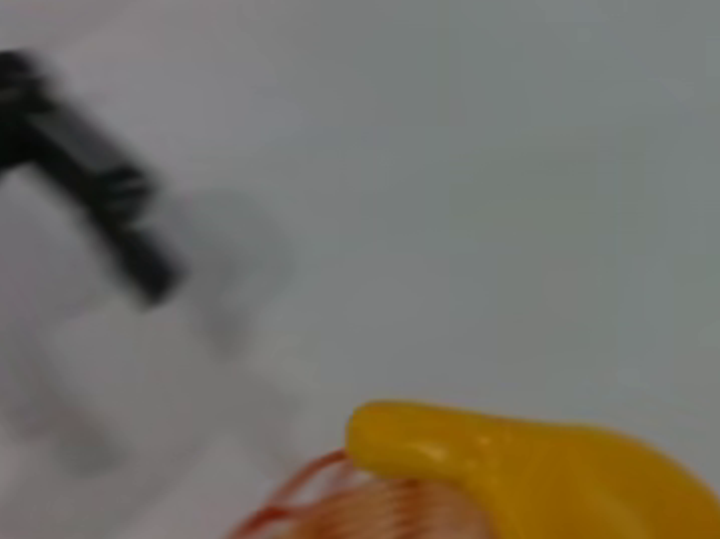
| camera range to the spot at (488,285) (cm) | 42.2 |
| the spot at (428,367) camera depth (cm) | 40.5 |
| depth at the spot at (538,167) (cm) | 45.3 |
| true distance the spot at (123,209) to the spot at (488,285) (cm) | 15.1 |
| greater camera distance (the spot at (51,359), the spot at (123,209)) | spot at (51,359) |
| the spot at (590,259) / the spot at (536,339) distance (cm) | 4.0 |
